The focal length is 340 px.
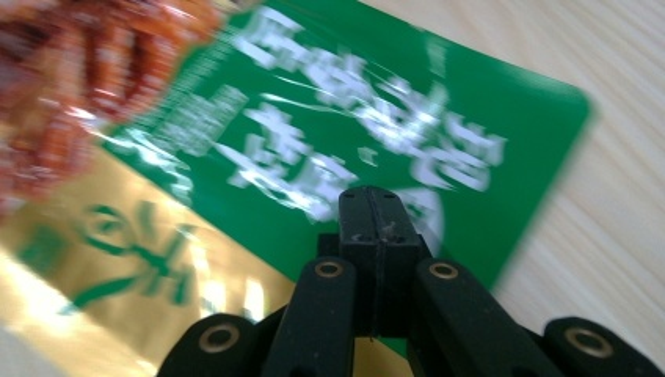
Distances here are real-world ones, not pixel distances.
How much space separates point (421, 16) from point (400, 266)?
119 millimetres

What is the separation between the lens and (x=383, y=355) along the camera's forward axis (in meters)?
0.093

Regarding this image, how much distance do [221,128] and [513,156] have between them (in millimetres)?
114

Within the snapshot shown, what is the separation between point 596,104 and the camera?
13.4 cm

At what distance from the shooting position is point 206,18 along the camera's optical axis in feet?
0.485

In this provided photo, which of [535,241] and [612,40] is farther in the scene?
[612,40]

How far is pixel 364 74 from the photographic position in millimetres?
140

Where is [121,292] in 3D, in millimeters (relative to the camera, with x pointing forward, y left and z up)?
(120, 75, -37)

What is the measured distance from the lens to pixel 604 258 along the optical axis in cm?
11.9

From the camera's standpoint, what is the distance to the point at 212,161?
0.433 feet

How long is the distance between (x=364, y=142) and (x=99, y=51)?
0.118 m

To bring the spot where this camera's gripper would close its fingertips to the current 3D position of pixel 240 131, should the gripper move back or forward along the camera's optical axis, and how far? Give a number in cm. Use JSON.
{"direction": "forward", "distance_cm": 2.2}

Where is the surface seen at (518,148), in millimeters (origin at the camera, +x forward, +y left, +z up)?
(130, -72, 16)

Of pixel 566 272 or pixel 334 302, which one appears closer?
pixel 334 302

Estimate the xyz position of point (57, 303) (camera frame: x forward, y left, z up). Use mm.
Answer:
(120, 97, -40)

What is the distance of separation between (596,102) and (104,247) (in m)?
0.198

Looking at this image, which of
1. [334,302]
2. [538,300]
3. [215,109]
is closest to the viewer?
[334,302]

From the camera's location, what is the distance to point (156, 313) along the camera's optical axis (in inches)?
4.64

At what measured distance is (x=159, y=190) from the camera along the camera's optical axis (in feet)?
0.425

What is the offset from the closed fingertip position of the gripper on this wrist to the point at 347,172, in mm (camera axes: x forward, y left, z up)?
(17, 3, 15)

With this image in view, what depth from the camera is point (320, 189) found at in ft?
0.420

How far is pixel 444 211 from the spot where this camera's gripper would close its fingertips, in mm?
35

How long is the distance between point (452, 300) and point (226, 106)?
4.46 inches

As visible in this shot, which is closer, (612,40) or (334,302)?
(334,302)

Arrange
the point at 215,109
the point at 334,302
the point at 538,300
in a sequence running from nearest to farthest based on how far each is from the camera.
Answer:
the point at 334,302, the point at 538,300, the point at 215,109

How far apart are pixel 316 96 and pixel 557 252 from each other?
0.350 feet

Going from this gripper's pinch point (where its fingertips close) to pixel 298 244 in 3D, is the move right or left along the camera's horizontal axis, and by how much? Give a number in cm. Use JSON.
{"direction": "left", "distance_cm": 2.0}
